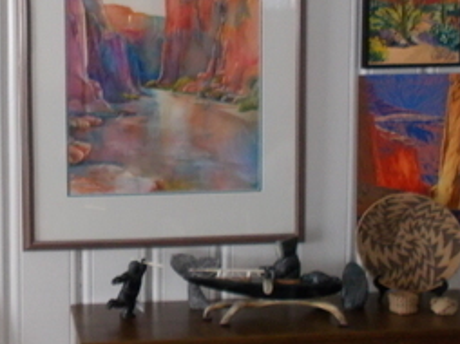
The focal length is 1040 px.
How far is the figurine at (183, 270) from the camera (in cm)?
267.3
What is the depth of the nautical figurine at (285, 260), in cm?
253.2
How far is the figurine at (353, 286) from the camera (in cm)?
265.5
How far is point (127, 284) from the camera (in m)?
2.55
